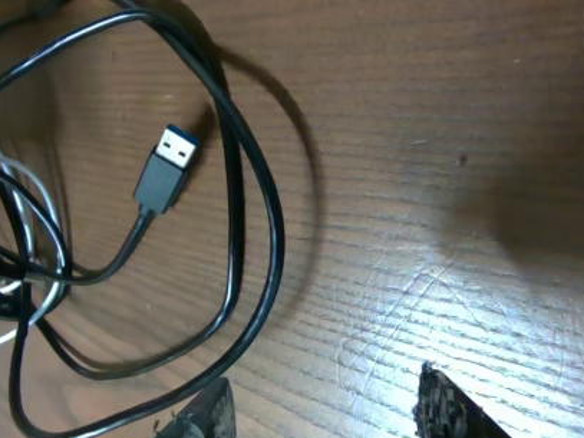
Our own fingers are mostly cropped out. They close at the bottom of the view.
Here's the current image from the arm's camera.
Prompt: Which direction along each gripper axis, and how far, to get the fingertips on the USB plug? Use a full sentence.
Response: In the end effector's own frame, reaching the USB plug takes a move of 0.057 m left, 0.026 m up and 0.098 m forward.

